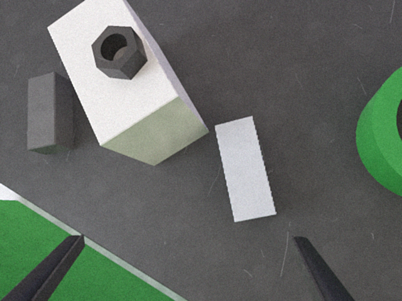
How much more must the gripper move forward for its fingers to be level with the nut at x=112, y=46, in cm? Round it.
~12 centimetres

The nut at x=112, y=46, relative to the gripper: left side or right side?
left

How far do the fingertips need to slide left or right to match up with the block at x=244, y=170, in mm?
right 39 millimetres

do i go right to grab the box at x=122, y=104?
no

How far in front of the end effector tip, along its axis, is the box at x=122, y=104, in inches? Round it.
~4 inches

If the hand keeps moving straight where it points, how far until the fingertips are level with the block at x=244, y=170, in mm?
~125 millimetres

